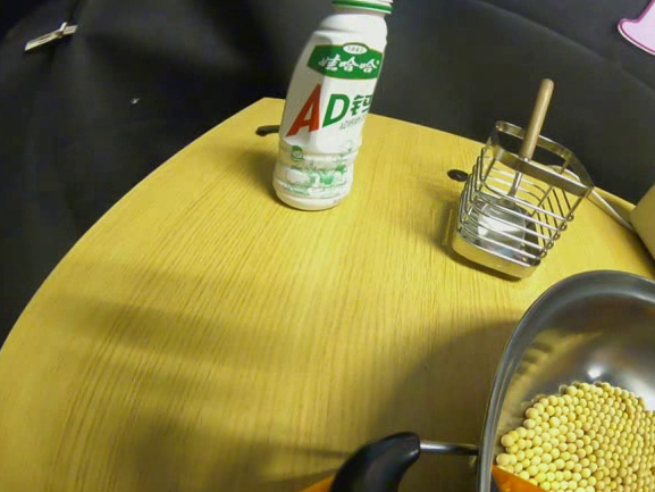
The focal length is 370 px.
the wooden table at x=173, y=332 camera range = 189 millimetres.
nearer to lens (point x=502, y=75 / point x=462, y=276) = Point x=462, y=276.
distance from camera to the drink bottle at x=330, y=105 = 226 millimetres.
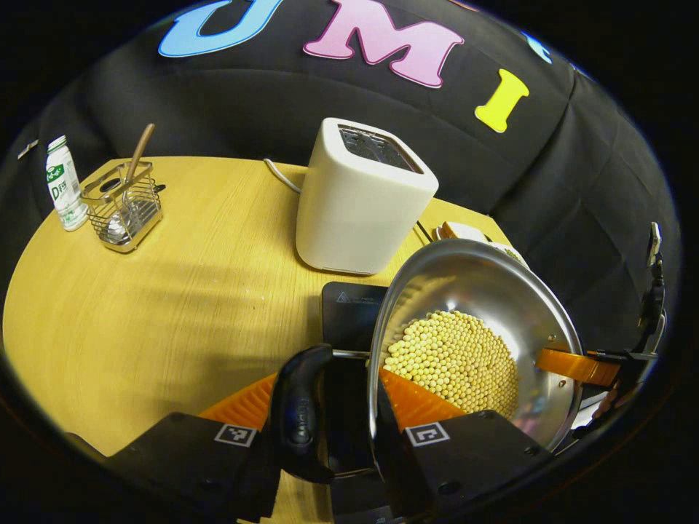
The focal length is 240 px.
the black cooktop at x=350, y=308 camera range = 211 millimetres.
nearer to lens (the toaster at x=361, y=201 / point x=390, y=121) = The toaster at x=361, y=201.
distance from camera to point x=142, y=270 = 205 millimetres.
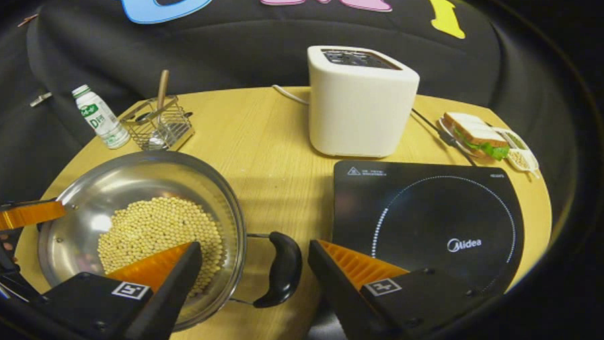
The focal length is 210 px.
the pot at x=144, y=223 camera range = 165 millimetres.
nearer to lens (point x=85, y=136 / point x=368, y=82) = Point x=368, y=82.
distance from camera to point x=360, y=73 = 194 millimetres.
